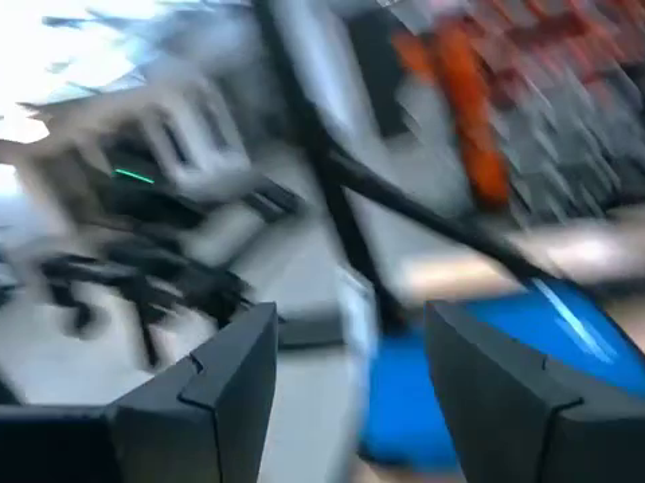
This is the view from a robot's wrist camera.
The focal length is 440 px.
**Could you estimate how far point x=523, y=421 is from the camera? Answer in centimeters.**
6.5 cm

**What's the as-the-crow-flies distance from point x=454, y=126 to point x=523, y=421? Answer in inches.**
95.6 in

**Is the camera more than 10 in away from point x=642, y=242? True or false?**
True

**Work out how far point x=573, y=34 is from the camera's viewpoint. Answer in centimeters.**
181.4 cm

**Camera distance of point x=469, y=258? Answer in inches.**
25.2 in

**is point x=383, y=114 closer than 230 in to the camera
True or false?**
True

